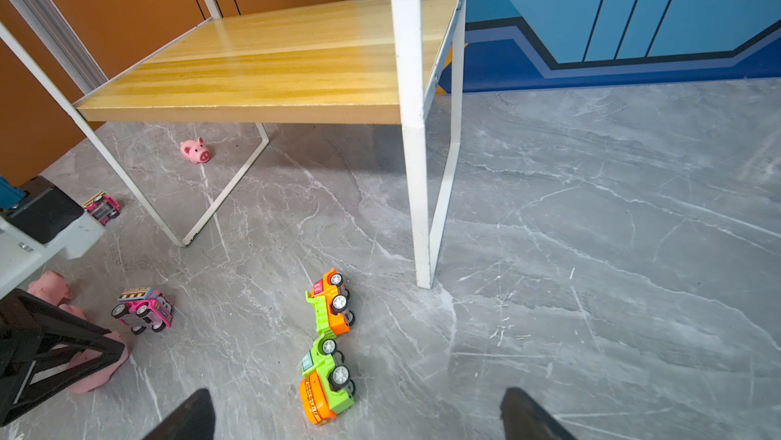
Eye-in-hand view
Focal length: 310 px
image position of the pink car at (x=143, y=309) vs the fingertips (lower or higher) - Higher
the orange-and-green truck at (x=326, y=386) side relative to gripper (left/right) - Left
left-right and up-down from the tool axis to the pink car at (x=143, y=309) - 19 cm left; 10 cm down
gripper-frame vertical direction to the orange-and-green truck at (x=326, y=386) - Down
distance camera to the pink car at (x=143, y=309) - 28 cm
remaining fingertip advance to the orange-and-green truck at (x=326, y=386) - 8 cm
